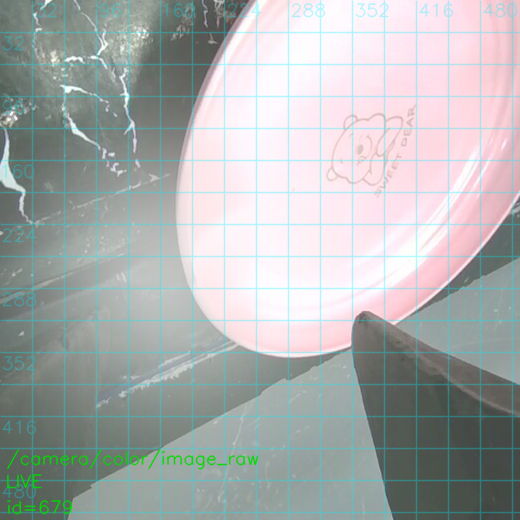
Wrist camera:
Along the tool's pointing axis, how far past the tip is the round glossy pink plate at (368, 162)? ~9.1 cm
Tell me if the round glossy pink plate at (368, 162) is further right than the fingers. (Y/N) Y
